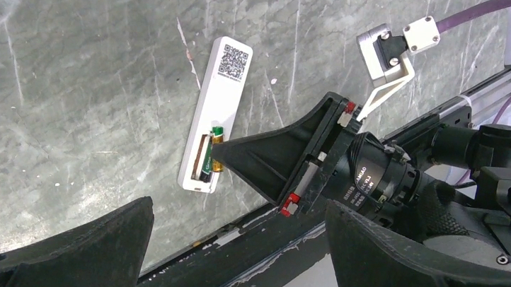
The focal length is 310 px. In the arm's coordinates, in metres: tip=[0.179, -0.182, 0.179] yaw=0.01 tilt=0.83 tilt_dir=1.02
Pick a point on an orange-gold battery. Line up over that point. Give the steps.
Orange-gold battery: at (218, 130)
Spot straight below the gripper: (154, 154)
Error right in the image ≈ 0.057 m
Error up in the image ≈ 0.022 m
Image right, in the arm's axes = (cos(yaw), sin(yaw)) = (cos(0.01), sin(0.01)) = (1.000, 0.010)
Image up, in the arm's axes = (-sin(yaw), cos(yaw)) = (-0.010, 1.000)
Move = error right · image right + error up · image up = 0.057 · (1.000, 0.010) + 0.022 · (-0.010, 1.000) = (0.057, 0.023) m
Goal = tip + move = (0.179, -0.182) + (0.057, 0.023) = (0.236, -0.159) m
Length of the move = √(0.057² + 0.023²) = 0.061 m
Lined up before the move (within 0.02 m)? 0.061 ≥ 0.02, so no
